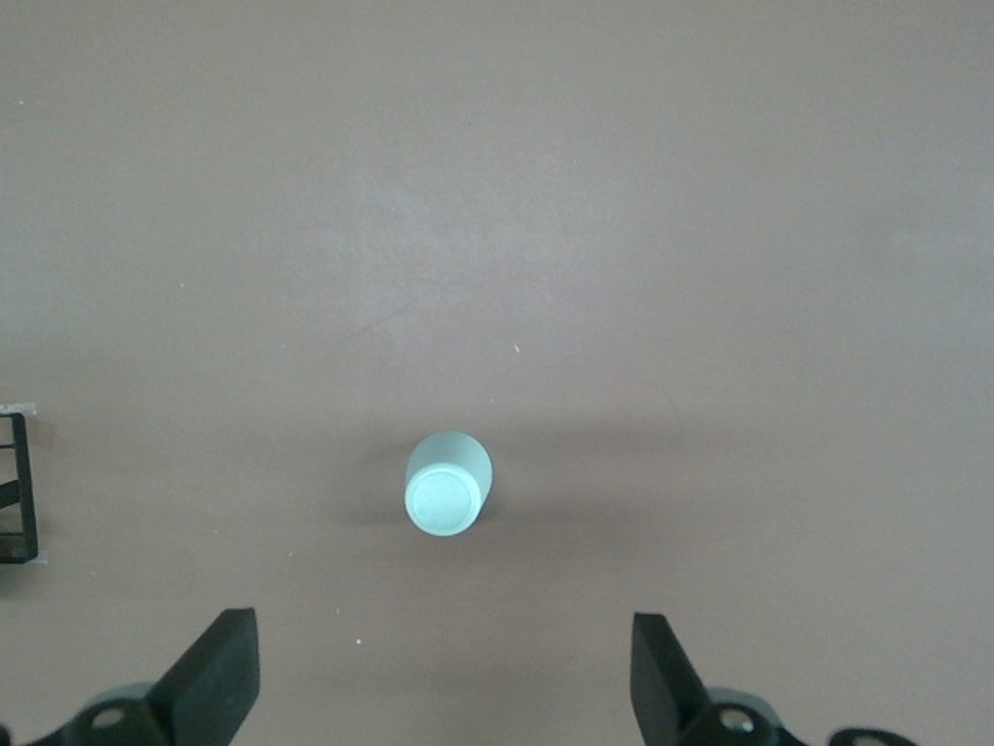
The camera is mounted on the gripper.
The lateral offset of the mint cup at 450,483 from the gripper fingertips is 1.8 cm left.
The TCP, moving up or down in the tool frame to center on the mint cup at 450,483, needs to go 3.9 cm down.
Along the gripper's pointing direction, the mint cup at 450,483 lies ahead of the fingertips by 29.9 cm.
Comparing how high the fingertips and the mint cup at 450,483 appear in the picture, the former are lower.
